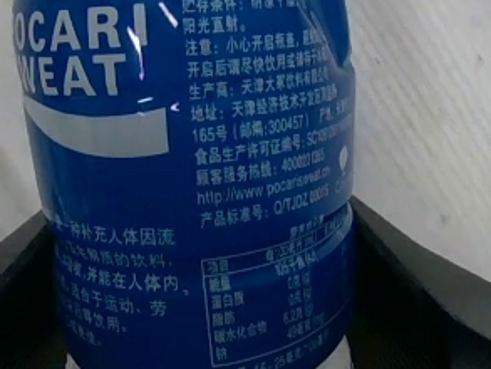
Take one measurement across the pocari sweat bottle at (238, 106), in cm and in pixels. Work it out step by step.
Physical span ≈ 5.3 cm
Edge pixels: (26, 108), (353, 106)
Apparent span = sqrt((353 - 26)^2 + (108 - 106)^2) = 327 px
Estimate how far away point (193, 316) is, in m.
0.10
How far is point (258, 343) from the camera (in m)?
0.10
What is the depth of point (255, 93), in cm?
9.3
